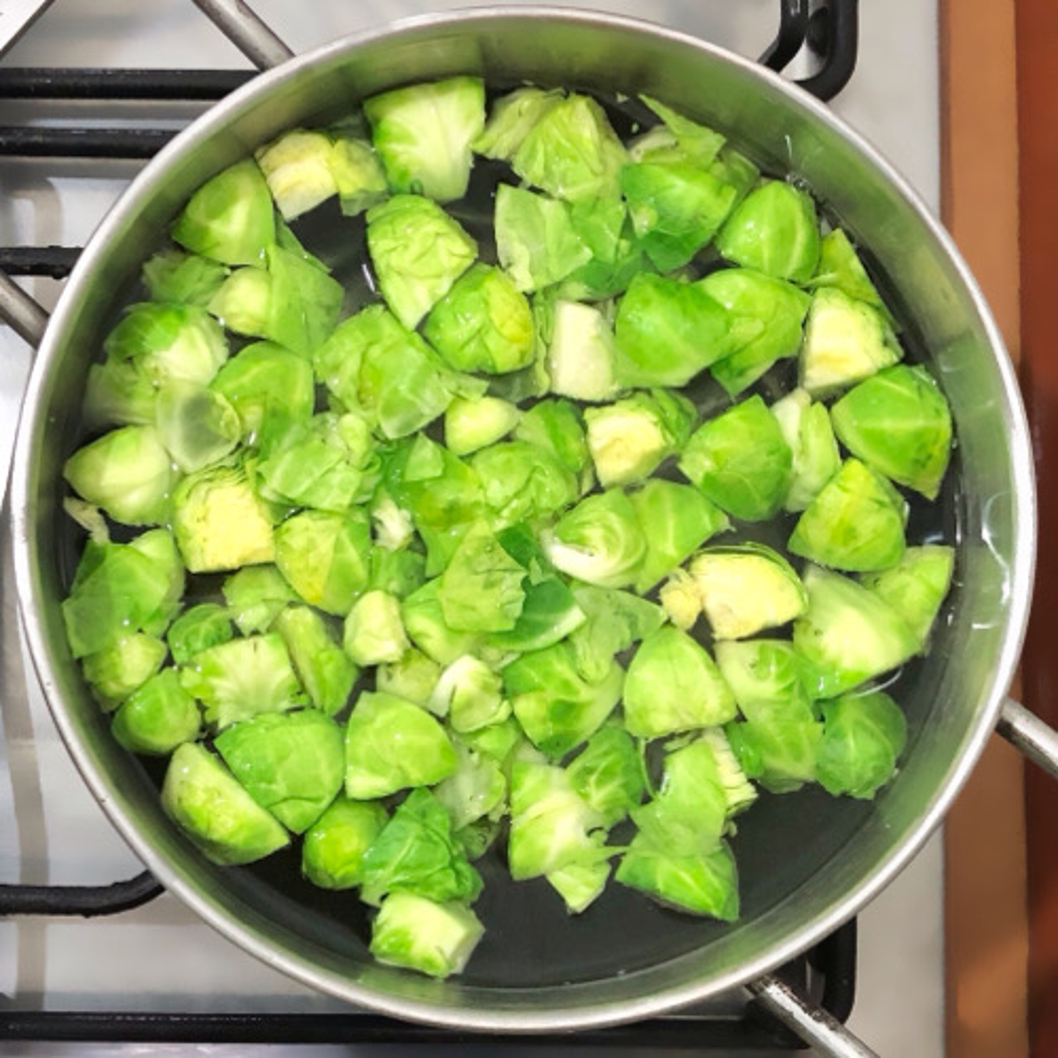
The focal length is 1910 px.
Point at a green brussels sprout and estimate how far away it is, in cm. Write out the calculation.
Location: (384, 373)
Edge pixels: (333, 333), (441, 413)
Span in pixels = sqrt((441 - 333)**2 + (413 - 333)**2) = 134 px
True span ~ 3.4 cm
Depth = focal length * true span / span in pixels = 1910 * 3.4 / 134 = 48.5 cm
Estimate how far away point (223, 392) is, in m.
0.48
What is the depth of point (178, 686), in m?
0.48
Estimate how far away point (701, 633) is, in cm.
49.9
